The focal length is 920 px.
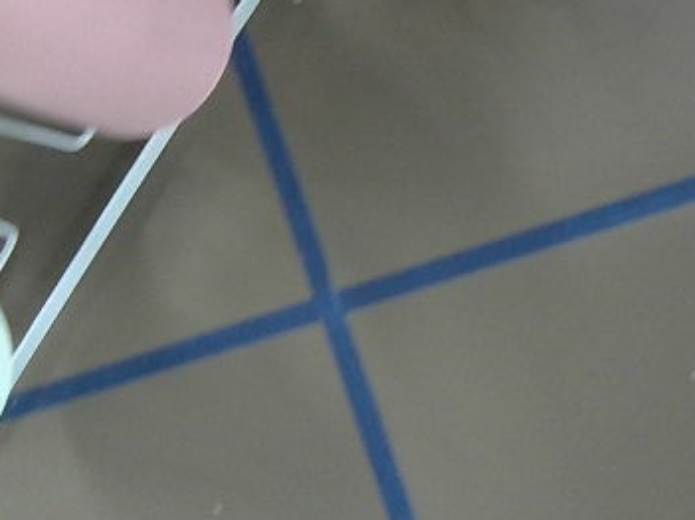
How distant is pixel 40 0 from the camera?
23.7cm

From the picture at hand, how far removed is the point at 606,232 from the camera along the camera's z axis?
0.36m

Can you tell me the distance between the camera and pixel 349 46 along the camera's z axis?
37.1 cm

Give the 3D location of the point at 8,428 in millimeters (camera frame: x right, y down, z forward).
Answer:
(-135, 67, 379)

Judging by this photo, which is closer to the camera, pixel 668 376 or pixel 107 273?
pixel 668 376

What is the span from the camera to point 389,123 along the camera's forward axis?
1.208 ft

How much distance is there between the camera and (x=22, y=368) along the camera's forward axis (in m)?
0.38

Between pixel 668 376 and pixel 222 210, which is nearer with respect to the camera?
pixel 668 376

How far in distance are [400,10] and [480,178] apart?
76mm

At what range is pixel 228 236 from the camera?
373 mm

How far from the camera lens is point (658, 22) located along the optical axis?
14.10 inches

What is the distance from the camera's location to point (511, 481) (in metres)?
0.36

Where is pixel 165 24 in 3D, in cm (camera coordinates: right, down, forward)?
(-5.4, -7.1, 27.6)

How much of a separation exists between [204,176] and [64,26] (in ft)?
0.44

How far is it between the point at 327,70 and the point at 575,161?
10.6cm

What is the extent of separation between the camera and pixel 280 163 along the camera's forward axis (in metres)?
0.37

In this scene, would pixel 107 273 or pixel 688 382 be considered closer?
pixel 688 382

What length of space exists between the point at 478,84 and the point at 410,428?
0.456ft

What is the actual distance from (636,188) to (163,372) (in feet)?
0.66

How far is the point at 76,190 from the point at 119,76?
0.12 m

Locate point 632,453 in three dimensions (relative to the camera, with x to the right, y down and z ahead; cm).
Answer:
(10.9, 7.4, 35.1)
